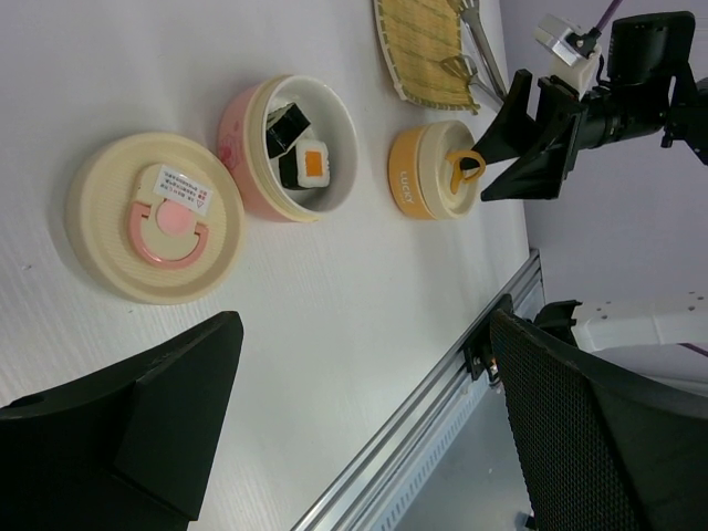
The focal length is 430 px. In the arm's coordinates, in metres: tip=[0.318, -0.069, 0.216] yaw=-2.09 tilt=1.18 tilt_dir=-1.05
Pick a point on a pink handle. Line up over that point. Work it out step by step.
Pink handle: pixel (138, 210)
Where the gripper would land: (124, 307)
Offset right in the image ≈ -0.001 m
Offset up in the image ≈ 0.062 m
Image right, in the arm's axes = (cos(yaw), sin(yaw)) = (cos(-2.09), sin(-2.09)) = (-0.496, -0.868)
Image up, in the arm's axes = (-sin(yaw), cos(yaw)) = (0.868, -0.496)
Move = offset right × image right + offset up × image up = -0.001 × (-0.496, -0.868) + 0.062 × (0.868, -0.496) = (0.054, -0.030) m
Target = tip + move = (0.318, -0.069) + (0.054, -0.030) = (0.372, -0.099) m
Length of the move = √(0.054² + (-0.030)²) = 0.062 m
Lined up already (within 0.02 m)? 0.062 ≥ 0.02, so no
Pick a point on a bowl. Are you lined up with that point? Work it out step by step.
Bowl: pixel (241, 127)
Where the gripper would land: (124, 307)
Offset right in the image ≈ 0.060 m
Offset up in the image ≈ 0.127 m
Image right, in the arm's axes = (cos(yaw), sin(yaw)) = (cos(-2.09), sin(-2.09)) = (-0.496, -0.868)
Image up, in the arm's axes = (-sin(yaw), cos(yaw)) = (0.868, -0.496)
Move = offset right × image right + offset up × image up = 0.060 × (-0.496, -0.868) + 0.127 × (0.868, -0.496) = (0.080, -0.115) m
Target = tip + move = (0.318, -0.069) + (0.080, -0.115) = (0.398, -0.184) m
Length of the move = √(0.080² + (-0.115)²) = 0.140 m
Lined up (within 0.02 m)? 0.140 ≥ 0.02, so no
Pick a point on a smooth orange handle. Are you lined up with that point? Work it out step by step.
Smooth orange handle: pixel (454, 157)
Where the gripper would land: (124, 307)
Offset right in the image ≈ 0.334 m
Offset up in the image ≈ 0.165 m
Image right, in the arm's axes = (cos(yaw), sin(yaw)) = (cos(-2.09), sin(-2.09)) = (-0.496, -0.868)
Image up, in the arm's axes = (-sin(yaw), cos(yaw)) = (0.868, -0.496)
Move = offset right × image right + offset up × image up = 0.334 × (-0.496, -0.868) + 0.165 × (0.868, -0.496) = (-0.022, -0.372) m
Target = tip + move = (0.318, -0.069) + (-0.022, -0.372) = (0.296, -0.441) m
Length of the move = √((-0.022)² + (-0.372)²) = 0.373 m
Lined up (within 0.02 m)? 0.373 ≥ 0.02, so no
